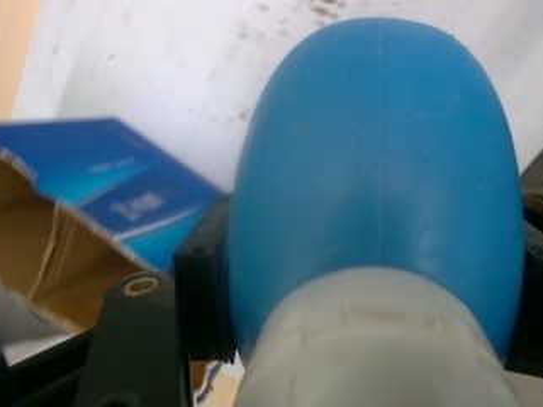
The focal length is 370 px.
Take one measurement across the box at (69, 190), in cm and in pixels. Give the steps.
True span: about 18.6 cm
Edge pixels: (2, 288), (117, 122)
Apparent span = sqrt((117 - 2)^2 + (288 - 122)^2) = 202 px
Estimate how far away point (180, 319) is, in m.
0.069
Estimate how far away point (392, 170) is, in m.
0.069
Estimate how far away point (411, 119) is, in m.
0.071
